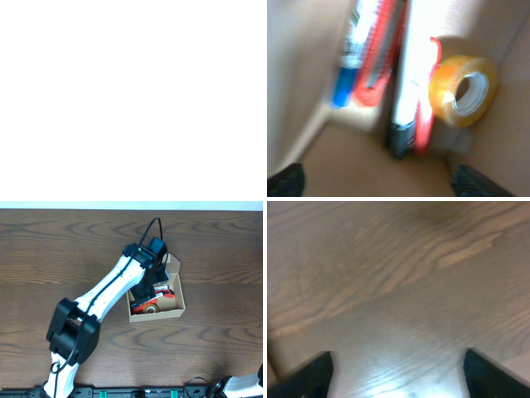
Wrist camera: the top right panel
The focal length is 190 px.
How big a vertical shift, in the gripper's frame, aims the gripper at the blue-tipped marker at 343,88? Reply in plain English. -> The blue-tipped marker at 343,88 is 0.6 in up.
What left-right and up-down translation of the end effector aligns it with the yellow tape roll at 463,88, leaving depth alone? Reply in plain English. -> Slide 3.0 in to the right and 0.5 in up.
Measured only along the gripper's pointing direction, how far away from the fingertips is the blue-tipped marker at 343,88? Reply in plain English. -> I'd say 3.1 in.
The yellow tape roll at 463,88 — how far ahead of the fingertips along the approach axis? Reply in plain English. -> 3.4 in forward.
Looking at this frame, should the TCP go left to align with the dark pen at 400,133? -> no
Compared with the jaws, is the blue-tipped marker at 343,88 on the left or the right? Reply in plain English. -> My answer: left.
